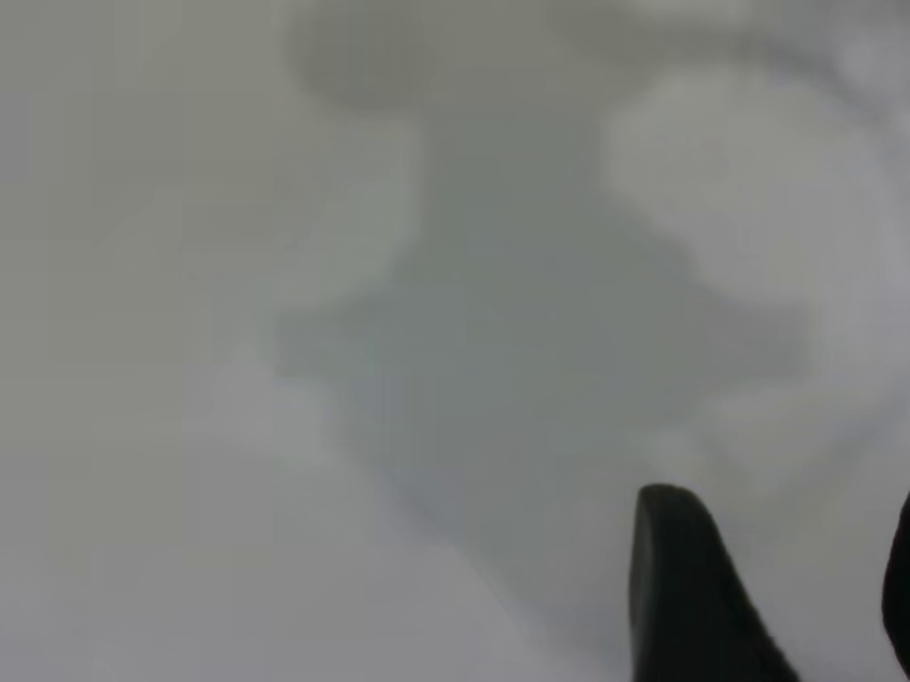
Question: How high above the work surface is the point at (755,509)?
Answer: 0.0 cm.

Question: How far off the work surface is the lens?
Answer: 26.1 cm.

